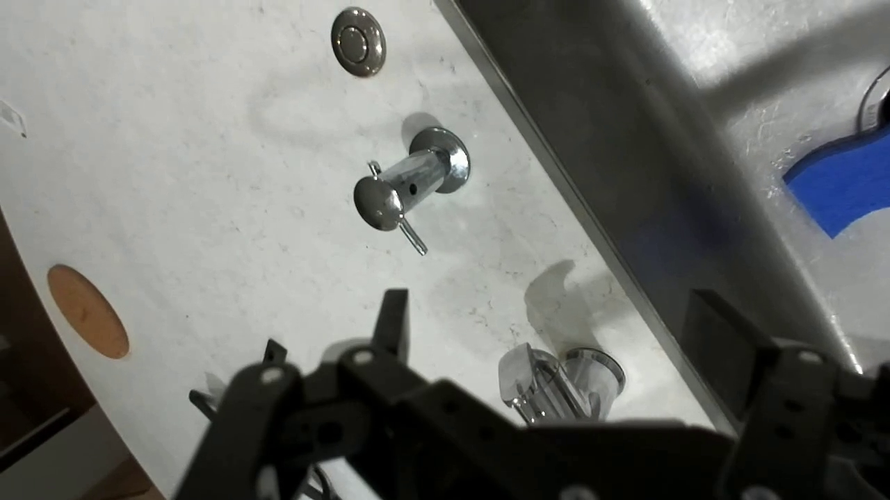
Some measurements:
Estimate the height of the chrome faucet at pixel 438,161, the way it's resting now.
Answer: about 3.2 inches
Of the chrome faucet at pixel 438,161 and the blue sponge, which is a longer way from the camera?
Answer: the blue sponge
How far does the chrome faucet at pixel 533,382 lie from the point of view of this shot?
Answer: about 11.5 inches
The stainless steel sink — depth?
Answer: about 18.5 inches
